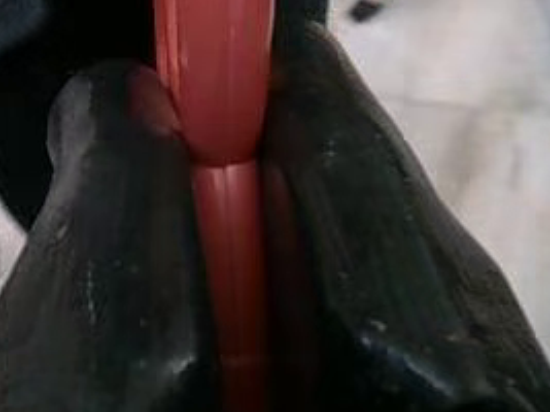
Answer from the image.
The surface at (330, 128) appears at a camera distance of 71 mm.
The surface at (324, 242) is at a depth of 64 mm.
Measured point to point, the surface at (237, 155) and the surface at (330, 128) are 9 mm apart.
